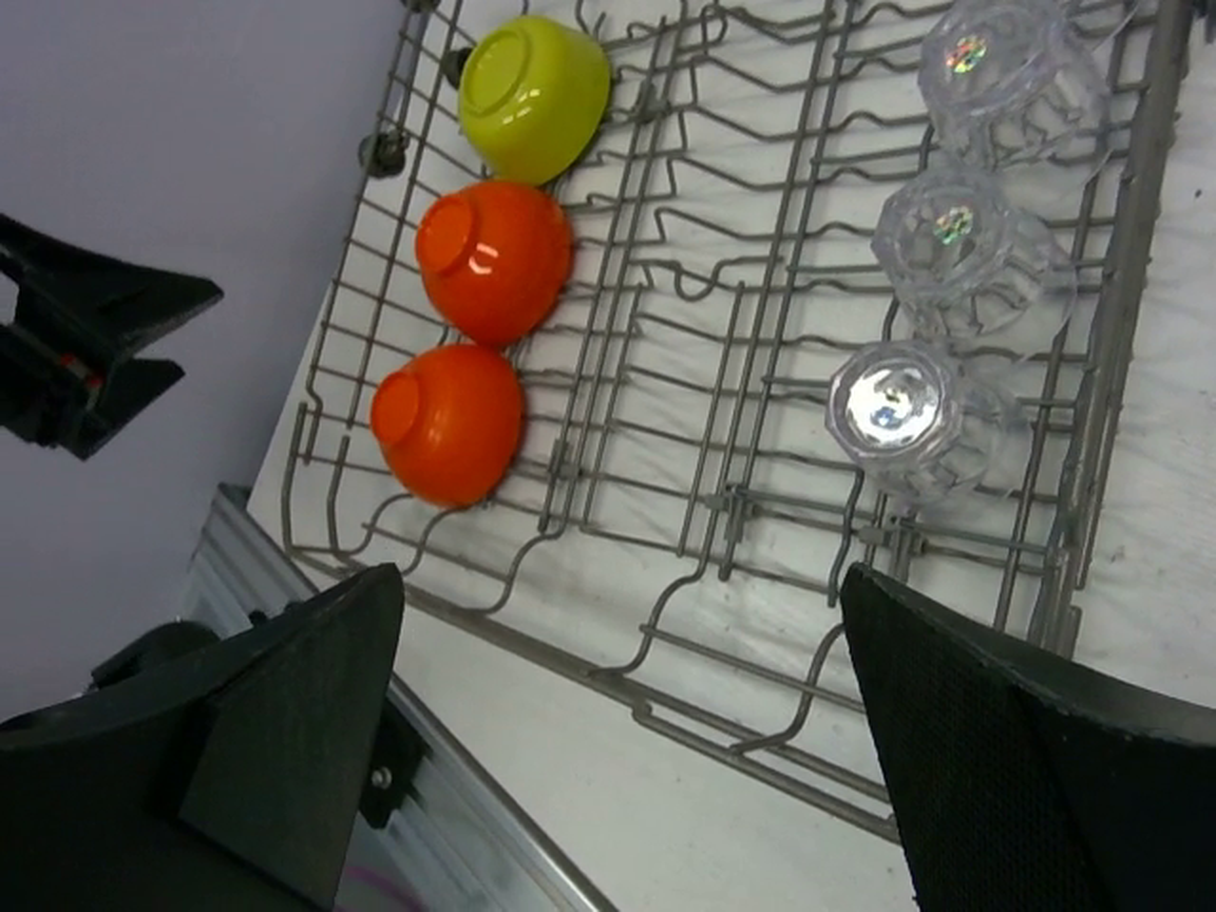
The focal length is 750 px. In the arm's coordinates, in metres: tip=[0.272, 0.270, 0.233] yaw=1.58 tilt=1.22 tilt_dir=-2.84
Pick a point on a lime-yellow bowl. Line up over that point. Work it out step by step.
Lime-yellow bowl: pixel (532, 92)
Spot straight below the gripper: (934, 609)
Gap right in the picture ~ -0.190 m
Gap up in the picture ~ 0.316 m
Picture right, in the arm's axes = (cos(yaw), sin(yaw)) = (cos(1.58), sin(1.58)) = (-0.009, 1.000)
Picture up, in the arm's axes = (-sin(yaw), cos(yaw)) = (-1.000, -0.009)
Move = gap right * picture right + gap up * picture up = -0.190 * (-0.009, 1.000) + 0.316 * (-1.000, -0.009) = (-0.314, -0.193) m
Target = tip + move = (0.272, 0.270) + (-0.314, -0.193) = (-0.042, 0.077) m
Length of the move = sqrt((-0.314)**2 + (-0.193)**2) = 0.369 m
Lined up before the move (within 0.02 m)? 0.369 >= 0.02, so no
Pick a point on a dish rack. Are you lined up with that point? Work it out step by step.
Dish rack: pixel (591, 677)
Spot straight below the gripper: (934, 609)
Gap right in the picture ~ -0.131 m
Gap up in the picture ~ -0.029 m
Picture right, in the arm's axes = (cos(yaw), sin(yaw)) = (cos(1.58), sin(1.58)) = (-0.009, 1.000)
Picture up, in the arm's axes = (-sin(yaw), cos(yaw)) = (-1.000, -0.009)
Move = gap right * picture right + gap up * picture up = -0.131 * (-0.009, 1.000) + (-0.029) * (-1.000, -0.009) = (0.030, -0.131) m
Target = tip + move = (0.272, 0.270) + (0.030, -0.131) = (0.302, 0.139) m
Length of the move = sqrt(0.030**2 + (-0.131)**2) = 0.134 m
Lined up (within 0.02 m)? 0.134 >= 0.02, so no
